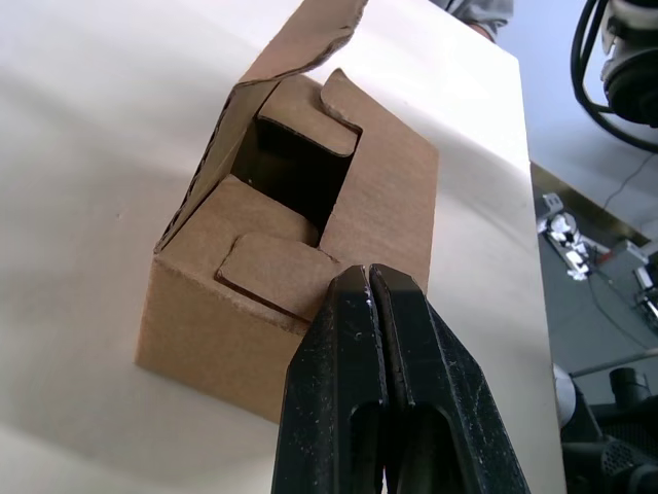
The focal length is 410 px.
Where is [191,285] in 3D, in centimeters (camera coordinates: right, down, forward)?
(-2.9, 0.8, 8.5)

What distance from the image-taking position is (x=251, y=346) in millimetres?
96

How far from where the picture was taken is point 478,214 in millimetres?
261

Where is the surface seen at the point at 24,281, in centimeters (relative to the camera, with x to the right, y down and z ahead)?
(-9.5, 1.1, 12.5)

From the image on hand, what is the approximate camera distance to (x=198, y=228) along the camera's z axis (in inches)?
3.61

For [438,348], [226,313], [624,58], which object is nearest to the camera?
[438,348]

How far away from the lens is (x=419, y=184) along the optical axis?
0.457ft

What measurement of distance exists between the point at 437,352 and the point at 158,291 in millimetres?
61

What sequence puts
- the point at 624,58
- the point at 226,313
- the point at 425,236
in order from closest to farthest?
the point at 226,313
the point at 425,236
the point at 624,58

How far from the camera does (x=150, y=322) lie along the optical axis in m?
0.099

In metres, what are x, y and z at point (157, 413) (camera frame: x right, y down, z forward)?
(-0.049, 0.048, 0.115)

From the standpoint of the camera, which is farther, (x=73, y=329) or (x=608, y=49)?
(x=608, y=49)

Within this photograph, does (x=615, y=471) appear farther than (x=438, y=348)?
Yes

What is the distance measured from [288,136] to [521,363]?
155 millimetres

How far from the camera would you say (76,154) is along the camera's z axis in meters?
0.162

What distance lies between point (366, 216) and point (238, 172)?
4.2 centimetres

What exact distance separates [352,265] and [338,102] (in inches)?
2.49

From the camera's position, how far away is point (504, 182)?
303 millimetres

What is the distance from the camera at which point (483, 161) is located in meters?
0.311

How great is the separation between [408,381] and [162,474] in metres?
0.085

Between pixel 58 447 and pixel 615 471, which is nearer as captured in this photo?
pixel 58 447

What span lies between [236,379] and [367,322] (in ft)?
0.184

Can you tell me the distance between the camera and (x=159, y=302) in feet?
0.301
